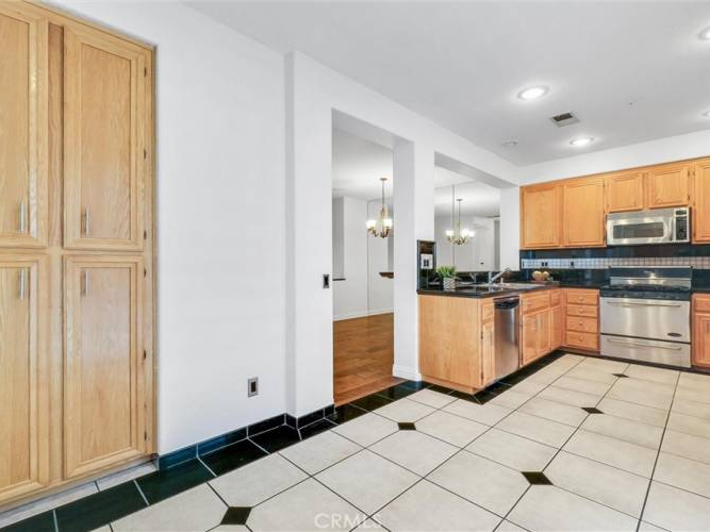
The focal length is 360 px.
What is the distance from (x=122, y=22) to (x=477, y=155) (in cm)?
371

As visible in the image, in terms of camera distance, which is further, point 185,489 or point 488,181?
point 488,181

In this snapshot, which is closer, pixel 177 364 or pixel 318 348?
pixel 177 364

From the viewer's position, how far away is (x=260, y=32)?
2301 millimetres

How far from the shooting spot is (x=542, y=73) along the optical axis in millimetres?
2799

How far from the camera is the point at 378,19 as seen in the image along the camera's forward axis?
2175mm

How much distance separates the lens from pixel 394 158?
3.61 meters

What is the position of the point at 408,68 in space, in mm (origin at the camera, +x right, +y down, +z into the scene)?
(394, -1473, 2712)

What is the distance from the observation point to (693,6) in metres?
2.10

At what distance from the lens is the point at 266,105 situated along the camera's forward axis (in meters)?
2.44

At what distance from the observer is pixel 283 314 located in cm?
254

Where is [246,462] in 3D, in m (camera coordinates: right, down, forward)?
(-0.62, 1.11, 2.04)

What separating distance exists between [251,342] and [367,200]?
20.4 ft

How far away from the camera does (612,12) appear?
2130 millimetres

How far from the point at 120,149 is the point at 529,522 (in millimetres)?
2639

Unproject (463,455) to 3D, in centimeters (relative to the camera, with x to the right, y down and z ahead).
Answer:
(63, 110, 211)

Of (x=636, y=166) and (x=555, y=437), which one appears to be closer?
(x=555, y=437)

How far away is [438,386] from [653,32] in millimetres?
2978

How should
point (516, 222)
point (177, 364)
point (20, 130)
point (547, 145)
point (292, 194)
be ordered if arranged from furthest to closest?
point (516, 222), point (547, 145), point (292, 194), point (177, 364), point (20, 130)

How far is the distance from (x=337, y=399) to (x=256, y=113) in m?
2.25

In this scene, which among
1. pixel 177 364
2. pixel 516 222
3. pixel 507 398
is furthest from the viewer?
pixel 516 222

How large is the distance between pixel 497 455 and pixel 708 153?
13.9ft

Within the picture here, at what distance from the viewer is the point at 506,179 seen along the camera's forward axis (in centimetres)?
500
